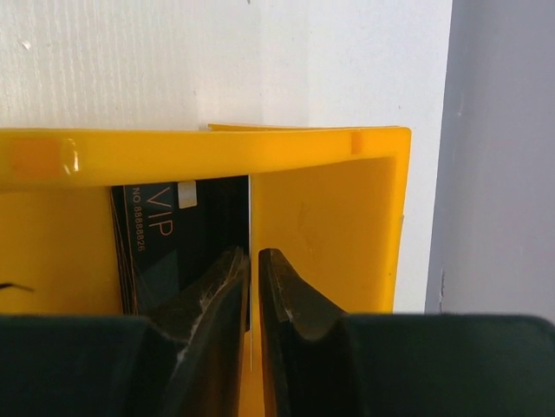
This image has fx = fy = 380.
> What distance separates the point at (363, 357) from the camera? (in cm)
approximately 3.2 centimeters
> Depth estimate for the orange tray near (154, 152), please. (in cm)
approximately 7.5 centimeters
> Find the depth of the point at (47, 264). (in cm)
approximately 13.0 centimeters
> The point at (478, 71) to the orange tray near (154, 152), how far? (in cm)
approximately 36.1 centimeters
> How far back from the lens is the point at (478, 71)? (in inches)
approximately 13.7 inches
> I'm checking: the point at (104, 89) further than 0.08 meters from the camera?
yep
